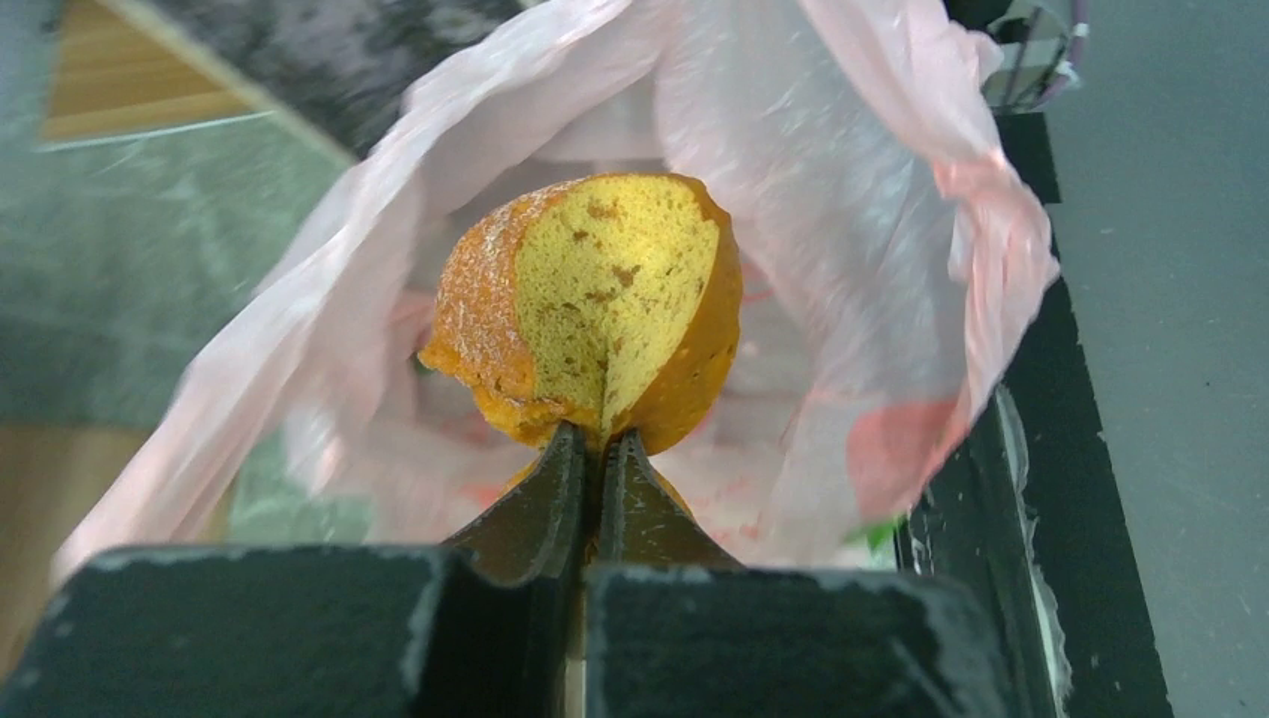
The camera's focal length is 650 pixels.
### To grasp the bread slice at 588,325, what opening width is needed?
6.7 cm

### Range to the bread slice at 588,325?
13.1 cm

